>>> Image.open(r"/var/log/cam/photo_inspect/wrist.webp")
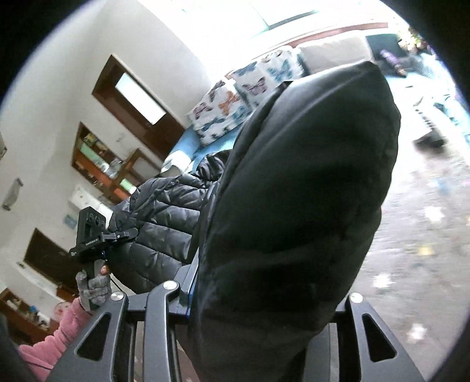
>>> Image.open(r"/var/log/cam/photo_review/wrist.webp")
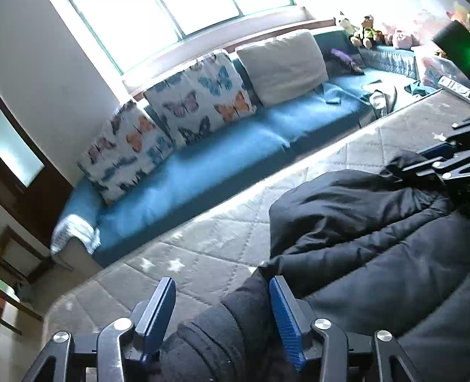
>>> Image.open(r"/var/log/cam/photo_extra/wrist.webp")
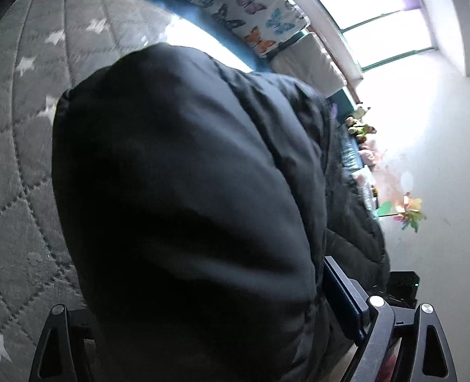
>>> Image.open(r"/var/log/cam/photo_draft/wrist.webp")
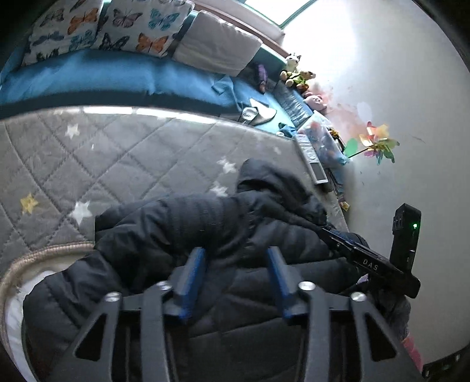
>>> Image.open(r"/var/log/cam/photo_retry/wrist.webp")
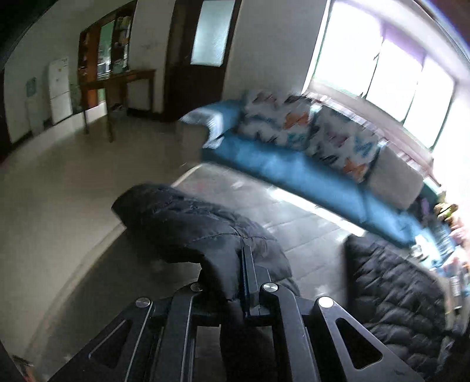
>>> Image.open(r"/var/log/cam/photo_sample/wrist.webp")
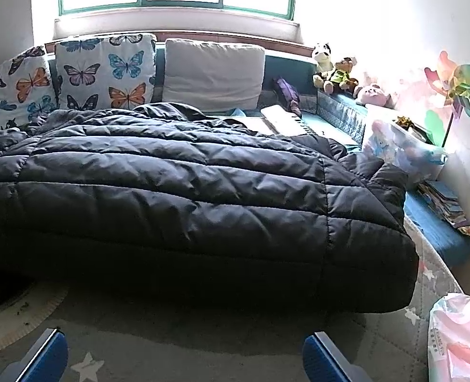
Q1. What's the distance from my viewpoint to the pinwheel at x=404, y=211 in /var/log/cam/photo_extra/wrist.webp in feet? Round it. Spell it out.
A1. three feet

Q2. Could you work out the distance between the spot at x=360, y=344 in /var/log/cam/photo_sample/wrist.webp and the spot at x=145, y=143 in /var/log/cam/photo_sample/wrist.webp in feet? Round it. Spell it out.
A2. one foot

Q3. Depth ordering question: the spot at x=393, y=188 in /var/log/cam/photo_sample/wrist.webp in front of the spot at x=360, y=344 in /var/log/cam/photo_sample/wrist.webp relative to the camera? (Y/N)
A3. N

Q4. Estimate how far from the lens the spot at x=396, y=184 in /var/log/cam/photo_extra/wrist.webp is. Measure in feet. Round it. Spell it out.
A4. five feet

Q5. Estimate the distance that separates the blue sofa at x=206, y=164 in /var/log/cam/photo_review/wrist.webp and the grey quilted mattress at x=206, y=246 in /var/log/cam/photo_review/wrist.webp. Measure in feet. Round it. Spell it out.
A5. three feet

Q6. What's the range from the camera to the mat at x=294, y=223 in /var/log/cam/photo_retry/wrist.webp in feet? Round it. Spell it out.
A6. one foot

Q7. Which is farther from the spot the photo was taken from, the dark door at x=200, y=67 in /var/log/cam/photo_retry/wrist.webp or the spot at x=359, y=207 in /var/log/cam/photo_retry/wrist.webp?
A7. the dark door at x=200, y=67 in /var/log/cam/photo_retry/wrist.webp

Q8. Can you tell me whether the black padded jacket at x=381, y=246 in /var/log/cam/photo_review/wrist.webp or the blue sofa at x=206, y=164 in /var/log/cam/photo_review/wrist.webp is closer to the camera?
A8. the black padded jacket

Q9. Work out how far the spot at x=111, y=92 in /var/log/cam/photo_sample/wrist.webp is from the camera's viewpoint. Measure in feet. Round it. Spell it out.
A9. five feet

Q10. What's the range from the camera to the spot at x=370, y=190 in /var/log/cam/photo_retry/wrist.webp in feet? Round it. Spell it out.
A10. four feet

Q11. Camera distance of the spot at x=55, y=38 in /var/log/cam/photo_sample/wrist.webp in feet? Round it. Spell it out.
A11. six feet

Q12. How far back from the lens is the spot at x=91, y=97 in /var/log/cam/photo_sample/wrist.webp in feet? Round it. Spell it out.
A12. five feet

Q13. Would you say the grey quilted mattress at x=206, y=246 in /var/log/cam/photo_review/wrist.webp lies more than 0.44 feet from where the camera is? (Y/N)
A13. Y

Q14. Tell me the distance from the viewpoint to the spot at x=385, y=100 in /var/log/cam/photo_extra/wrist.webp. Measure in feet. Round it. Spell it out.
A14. six feet

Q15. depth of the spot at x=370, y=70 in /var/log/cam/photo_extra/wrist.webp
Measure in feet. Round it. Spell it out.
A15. six feet

